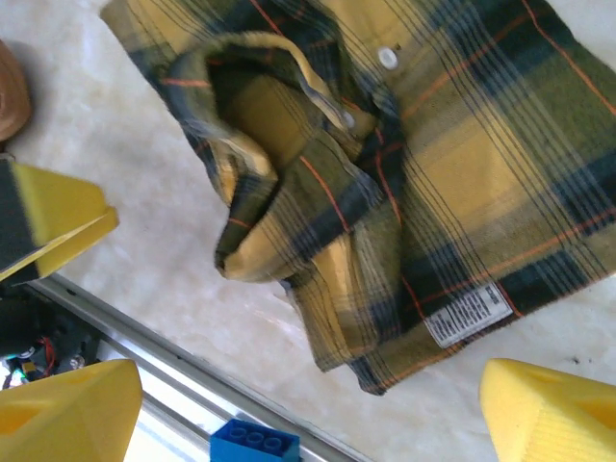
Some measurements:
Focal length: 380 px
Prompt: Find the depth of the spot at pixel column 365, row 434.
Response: Approx. 10.9 in

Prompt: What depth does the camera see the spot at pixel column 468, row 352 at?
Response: Approx. 9.7 in

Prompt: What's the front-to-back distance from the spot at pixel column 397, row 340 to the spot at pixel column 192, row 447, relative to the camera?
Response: Approx. 3.9 in

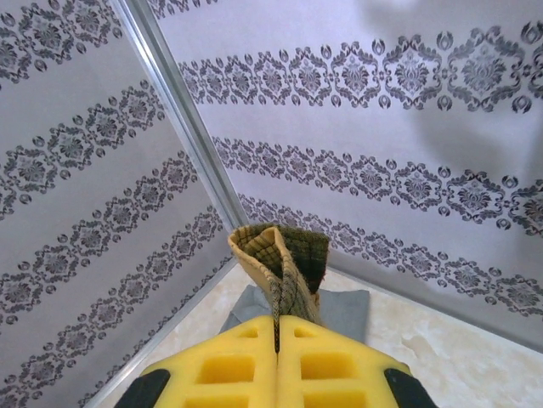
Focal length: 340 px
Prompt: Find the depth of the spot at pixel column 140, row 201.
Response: Approx. 22.9 in

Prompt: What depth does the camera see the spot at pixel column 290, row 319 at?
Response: Approx. 3.4 in

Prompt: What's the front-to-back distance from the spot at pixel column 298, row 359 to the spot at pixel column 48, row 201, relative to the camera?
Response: Approx. 16.2 in

